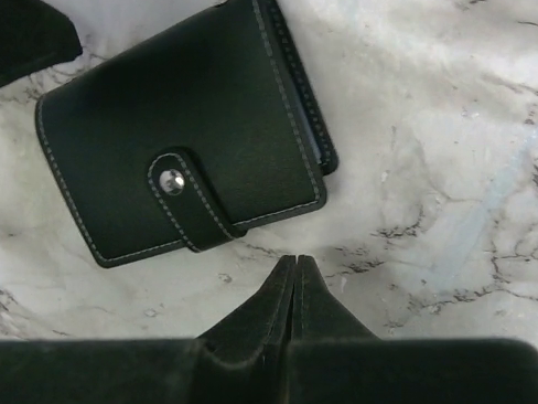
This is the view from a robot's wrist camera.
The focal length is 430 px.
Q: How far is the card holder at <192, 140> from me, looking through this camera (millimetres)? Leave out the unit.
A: 155
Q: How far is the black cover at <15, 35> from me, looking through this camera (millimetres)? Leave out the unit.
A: 135
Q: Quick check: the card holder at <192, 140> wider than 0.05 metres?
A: Yes.
